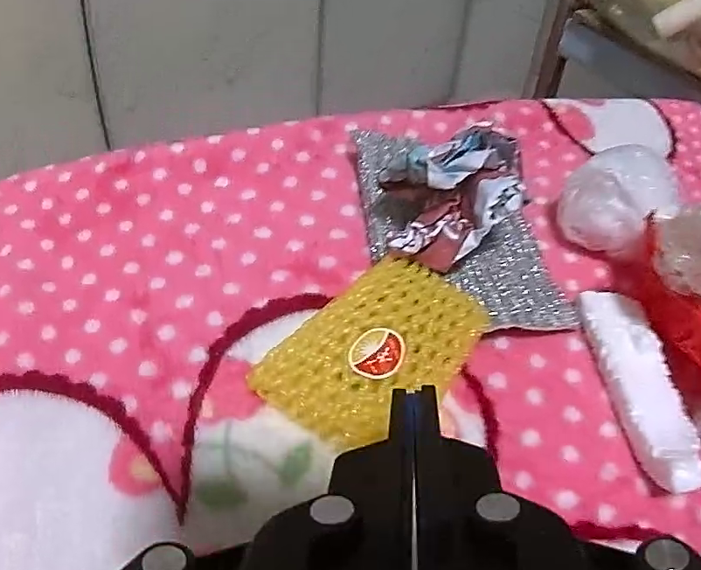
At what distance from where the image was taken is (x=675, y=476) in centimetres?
15.9

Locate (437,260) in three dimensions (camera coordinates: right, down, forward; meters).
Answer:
(0.035, -0.010, 0.213)

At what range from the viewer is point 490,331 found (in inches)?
8.76

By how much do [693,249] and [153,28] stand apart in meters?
0.744

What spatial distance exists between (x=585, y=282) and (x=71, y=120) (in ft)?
2.401

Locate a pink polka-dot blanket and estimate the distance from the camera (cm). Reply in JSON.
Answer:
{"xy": [210, 235], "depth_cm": 24.8}

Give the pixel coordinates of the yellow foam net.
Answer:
(371, 354)

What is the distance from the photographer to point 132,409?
7.33 inches

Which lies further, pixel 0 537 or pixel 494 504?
pixel 0 537

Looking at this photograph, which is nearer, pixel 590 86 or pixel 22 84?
pixel 590 86

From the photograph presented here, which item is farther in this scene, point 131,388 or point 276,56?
point 276,56

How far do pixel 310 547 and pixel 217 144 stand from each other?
0.801 ft

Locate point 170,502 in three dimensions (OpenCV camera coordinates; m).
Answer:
(-0.062, 0.073, 0.165)

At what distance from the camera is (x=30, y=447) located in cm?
16.7

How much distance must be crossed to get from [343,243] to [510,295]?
3.13 inches

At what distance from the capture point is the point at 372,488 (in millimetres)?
90

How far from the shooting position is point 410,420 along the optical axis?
0.360ft

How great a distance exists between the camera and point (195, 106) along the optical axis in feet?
2.676

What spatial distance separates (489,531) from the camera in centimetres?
7.2

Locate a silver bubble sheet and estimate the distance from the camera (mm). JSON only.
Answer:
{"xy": [507, 288], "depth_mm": 227}
